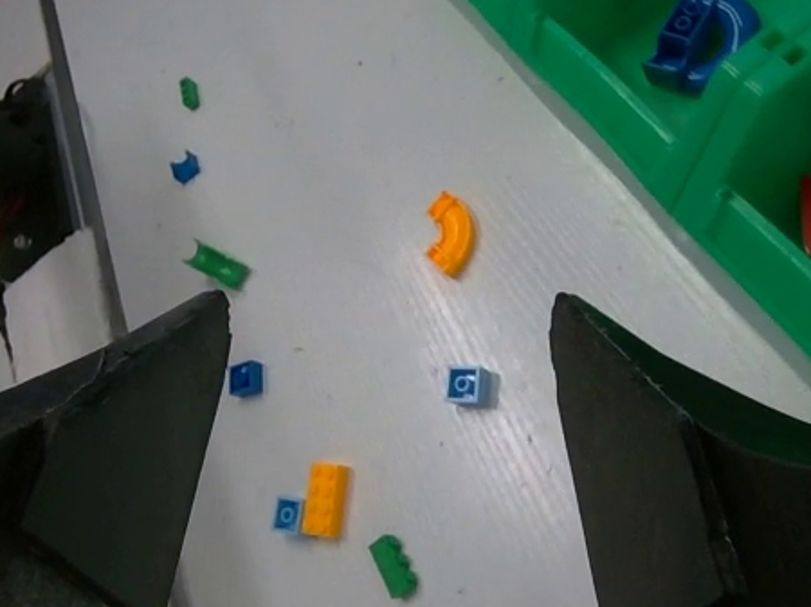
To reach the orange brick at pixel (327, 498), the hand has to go left.
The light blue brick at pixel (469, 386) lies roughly 17.4 centimeters from the fingertips.
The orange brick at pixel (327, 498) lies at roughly 32.8 centimeters from the camera.
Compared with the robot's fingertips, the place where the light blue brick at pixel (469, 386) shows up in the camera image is lower.
